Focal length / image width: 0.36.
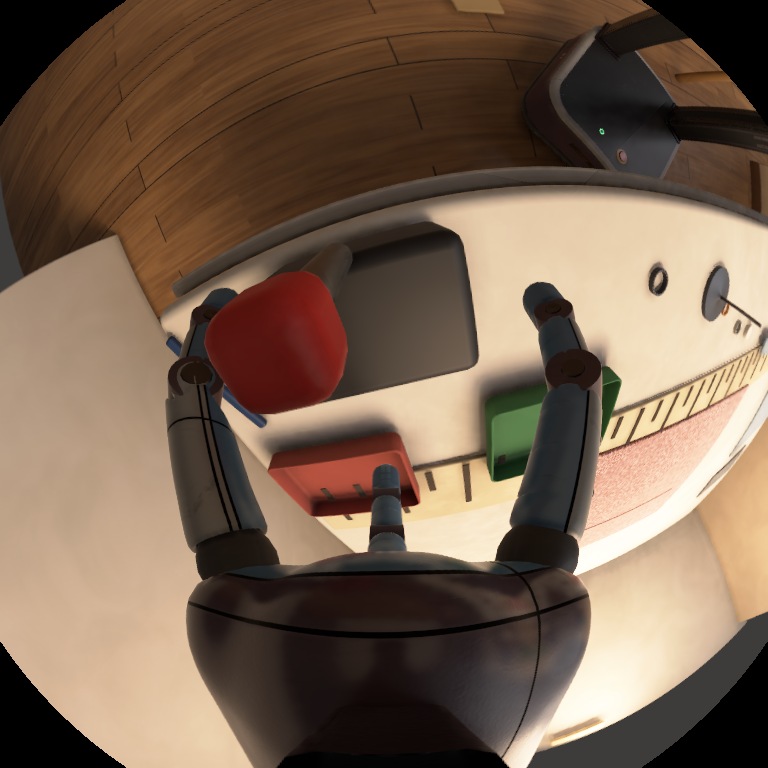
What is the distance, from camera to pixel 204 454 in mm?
52

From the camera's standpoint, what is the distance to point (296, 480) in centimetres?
36.5

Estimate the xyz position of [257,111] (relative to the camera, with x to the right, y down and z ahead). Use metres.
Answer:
(-0.403, -0.869, 0.514)

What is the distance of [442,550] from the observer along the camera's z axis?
1.921 feet

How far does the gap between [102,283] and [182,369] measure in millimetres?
1237

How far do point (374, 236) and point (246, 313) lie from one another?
0.152 m

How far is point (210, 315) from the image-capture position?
8.7 centimetres

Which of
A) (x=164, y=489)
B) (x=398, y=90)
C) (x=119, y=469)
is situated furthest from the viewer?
(x=164, y=489)

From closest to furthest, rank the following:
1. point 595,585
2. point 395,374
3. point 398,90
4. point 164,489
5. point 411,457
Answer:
point 395,374
point 411,457
point 398,90
point 164,489
point 595,585

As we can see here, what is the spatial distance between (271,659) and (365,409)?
277 millimetres

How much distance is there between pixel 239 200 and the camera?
0.705 meters

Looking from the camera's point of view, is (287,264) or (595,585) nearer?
(287,264)

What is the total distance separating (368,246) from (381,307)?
0.034 metres

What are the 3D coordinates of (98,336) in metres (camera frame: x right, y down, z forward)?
(-1.039, -0.173, 0.620)

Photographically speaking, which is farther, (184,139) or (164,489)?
(164,489)

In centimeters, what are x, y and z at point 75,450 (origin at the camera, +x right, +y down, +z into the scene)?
(-97.5, 21.0, 46.7)

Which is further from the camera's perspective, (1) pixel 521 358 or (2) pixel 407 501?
(2) pixel 407 501

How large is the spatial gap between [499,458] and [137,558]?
3.814 ft

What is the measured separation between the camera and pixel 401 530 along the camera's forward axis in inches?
5.02

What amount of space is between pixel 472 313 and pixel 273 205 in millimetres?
896

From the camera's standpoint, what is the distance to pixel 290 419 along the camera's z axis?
30.5 cm

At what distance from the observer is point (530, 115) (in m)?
0.460

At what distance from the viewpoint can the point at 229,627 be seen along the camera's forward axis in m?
0.025
